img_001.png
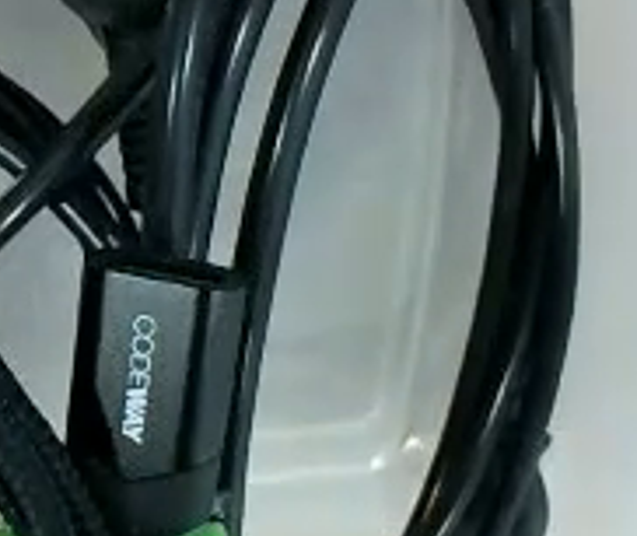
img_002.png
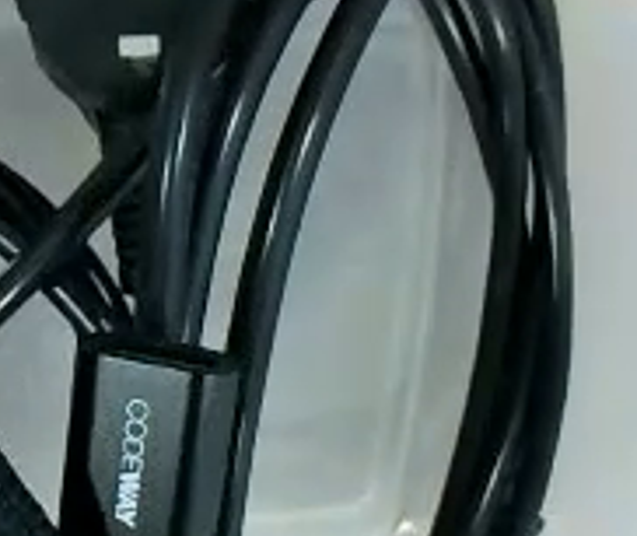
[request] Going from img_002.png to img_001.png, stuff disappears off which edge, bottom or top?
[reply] top
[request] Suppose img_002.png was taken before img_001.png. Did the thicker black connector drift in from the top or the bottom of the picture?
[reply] the bottom
